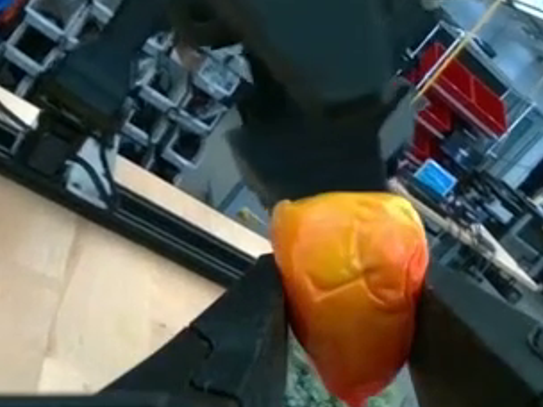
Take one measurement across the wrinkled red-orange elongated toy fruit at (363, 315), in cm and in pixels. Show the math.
Physical size ≈ 3.3 cm
Edge pixels: (339, 194), (379, 392)
Size in pixels = √((379 - 339)² + (392 - 194)²) = 202 px
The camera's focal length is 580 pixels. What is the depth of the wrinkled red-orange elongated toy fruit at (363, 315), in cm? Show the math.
Depth = focal length · physical size / size in pixels = 580 · 3.3 / 202 = 9.5 cm
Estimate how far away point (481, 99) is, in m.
5.204
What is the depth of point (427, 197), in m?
2.759
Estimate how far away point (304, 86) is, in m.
0.094
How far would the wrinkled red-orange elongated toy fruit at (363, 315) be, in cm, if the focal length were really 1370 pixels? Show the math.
Depth = focal length · physical size / size in pixels = 1370 · 3.3 / 202 = 22.4 cm
